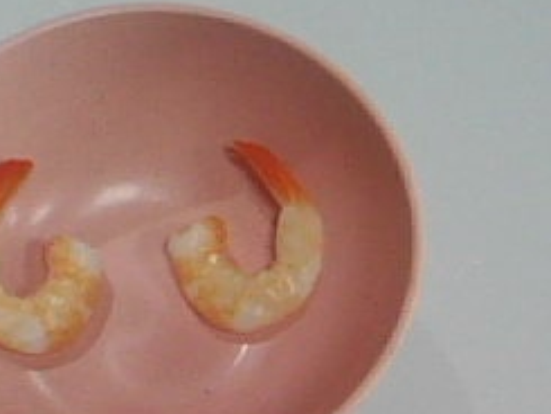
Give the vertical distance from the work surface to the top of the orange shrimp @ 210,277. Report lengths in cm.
2.2 cm.

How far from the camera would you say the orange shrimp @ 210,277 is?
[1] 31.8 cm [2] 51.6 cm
[1]

